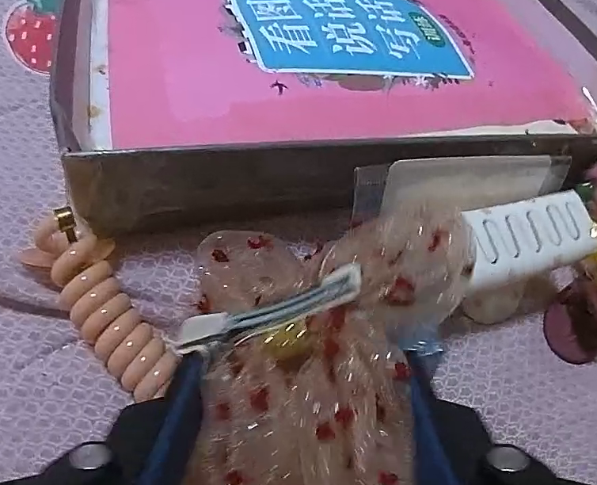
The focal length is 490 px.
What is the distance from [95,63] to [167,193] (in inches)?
3.95

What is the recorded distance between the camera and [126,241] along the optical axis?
153mm

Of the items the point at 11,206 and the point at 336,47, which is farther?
the point at 336,47

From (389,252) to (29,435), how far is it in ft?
0.372

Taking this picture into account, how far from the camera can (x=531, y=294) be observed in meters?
0.181

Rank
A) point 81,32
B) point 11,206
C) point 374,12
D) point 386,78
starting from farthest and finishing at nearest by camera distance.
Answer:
point 374,12 > point 386,78 > point 81,32 > point 11,206

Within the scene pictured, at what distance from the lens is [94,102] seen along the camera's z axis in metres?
0.181

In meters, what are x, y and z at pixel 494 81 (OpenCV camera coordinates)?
(0.112, -0.092, 0.252)

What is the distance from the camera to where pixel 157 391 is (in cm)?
12.6

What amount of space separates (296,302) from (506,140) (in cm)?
9.9

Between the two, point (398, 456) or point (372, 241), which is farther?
point (372, 241)

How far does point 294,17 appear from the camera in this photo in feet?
0.783

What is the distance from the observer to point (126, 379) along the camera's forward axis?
12.5 centimetres

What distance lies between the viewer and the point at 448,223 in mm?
129

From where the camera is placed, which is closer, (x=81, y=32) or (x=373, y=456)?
(x=373, y=456)

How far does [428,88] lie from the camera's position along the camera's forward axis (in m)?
0.232

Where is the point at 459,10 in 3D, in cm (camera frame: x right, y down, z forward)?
(11.1, -16.0, 29.7)

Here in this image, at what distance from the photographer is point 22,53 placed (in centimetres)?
19.3

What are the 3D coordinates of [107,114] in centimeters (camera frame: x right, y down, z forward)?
(-7.6, -5.1, 18.0)

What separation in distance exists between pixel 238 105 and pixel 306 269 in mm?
91

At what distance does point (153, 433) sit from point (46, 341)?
0.219ft

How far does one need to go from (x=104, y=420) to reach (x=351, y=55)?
0.644ft

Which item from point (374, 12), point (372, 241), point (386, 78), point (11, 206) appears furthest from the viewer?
point (374, 12)
